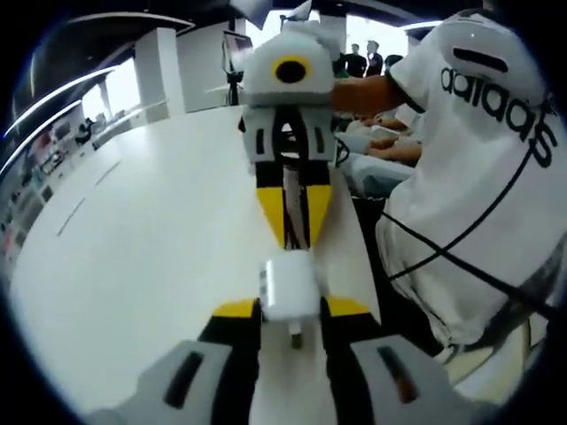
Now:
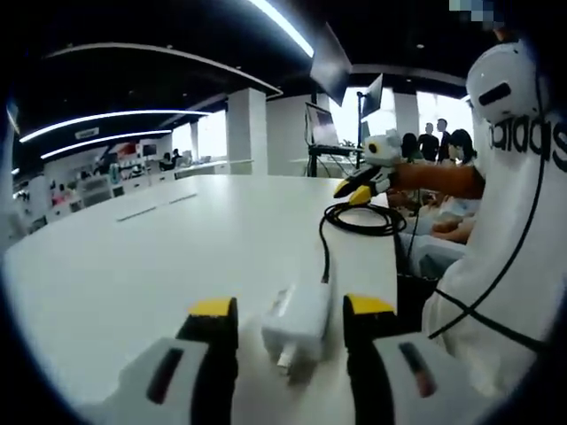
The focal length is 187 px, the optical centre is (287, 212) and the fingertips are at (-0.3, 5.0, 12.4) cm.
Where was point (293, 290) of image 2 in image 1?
[272, 269]
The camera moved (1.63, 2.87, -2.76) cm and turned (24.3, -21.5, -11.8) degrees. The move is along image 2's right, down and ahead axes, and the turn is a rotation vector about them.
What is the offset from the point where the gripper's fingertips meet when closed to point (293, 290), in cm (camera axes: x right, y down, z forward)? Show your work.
Match in image 1: (272, 269)
Lens distortion: small
Corrected for the turn = (272, 269) rotated by (-24.3, 21.5, 11.8) degrees = (325, 383)
Shift in y = 383 − 290 = 93 px
Pixels from centre = 383 − 212 = 171 px
Depth = (focal length × move down − pixels from centre × move ahead) / shift = (187 × 2.87 − 171 × (-2.76)) / 93 = (536.69 − (-471.96)) / 93 = 1008.65 / 93 = 10.8 cm
Right of the camera ≈ 0.4 cm
Down from the camera ≈ 4.9 cm
Offset = (right, down, depth) − fingertips = (0.4, 4.9, 10.8) − (-0.3, 5.0, 12.4) = (0.7, -0.1, -1.6) cm
Between the fingers? yes
